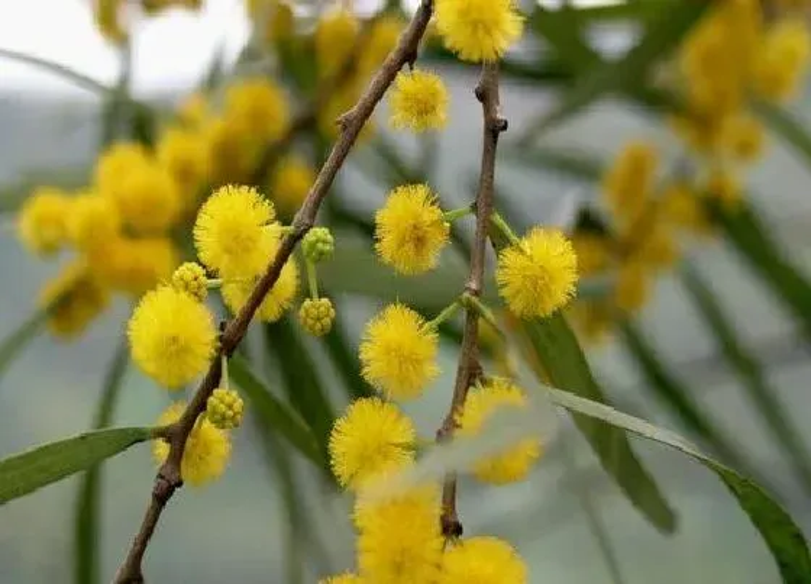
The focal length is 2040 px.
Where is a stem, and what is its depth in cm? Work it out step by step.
Pixel: (475, 280)
Endpoints: (449, 536), (493, 63)
Apparent size = √((493 − 449)² + (536 − 63)²) = 475 px
True size ≈ 5.2 cm
Depth = focal length × true size / apparent size = 2040 × 5.2 / 475 = 22.3 cm
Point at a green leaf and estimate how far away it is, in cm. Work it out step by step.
Pixel: (597, 435)
Endpoints: (539, 322), (666, 531)
Apparent size = √((666 − 539)² + (531 − 322)²) = 245 px
True size ≈ 3.0 cm
Depth = focal length × true size / apparent size = 2040 × 3.0 / 245 = 25.0 cm
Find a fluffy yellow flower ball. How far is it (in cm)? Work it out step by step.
Pixel: (171, 336)
Endpoints: (160, 287), (181, 386)
Apparent size = √((181 − 160)² + (386 − 287)²) = 101 px
True size ≈ 1.1 cm
Depth = focal length × true size / apparent size = 2040 × 1.1 / 101 = 22.2 cm
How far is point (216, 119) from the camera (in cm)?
36.2
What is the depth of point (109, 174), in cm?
32.0
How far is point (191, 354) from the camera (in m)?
0.223
